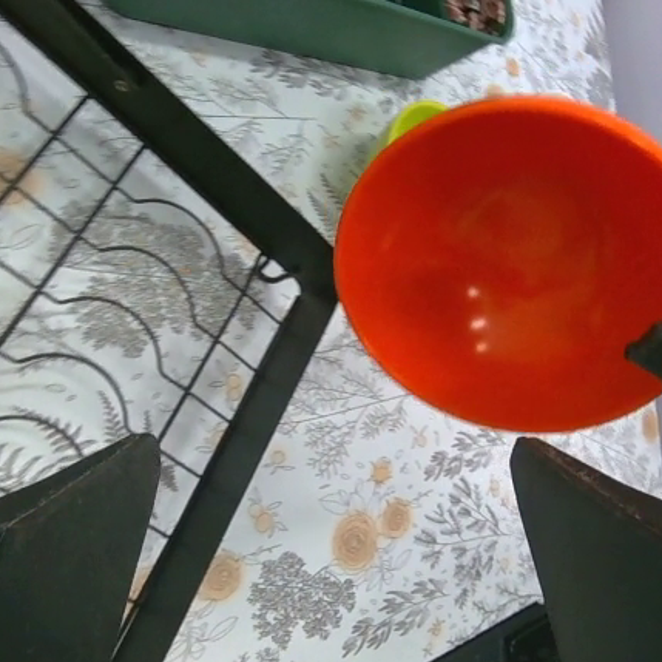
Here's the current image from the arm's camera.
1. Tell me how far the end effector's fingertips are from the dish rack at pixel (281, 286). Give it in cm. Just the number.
27.3
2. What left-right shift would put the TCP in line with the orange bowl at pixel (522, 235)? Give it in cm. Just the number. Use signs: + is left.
-6.0
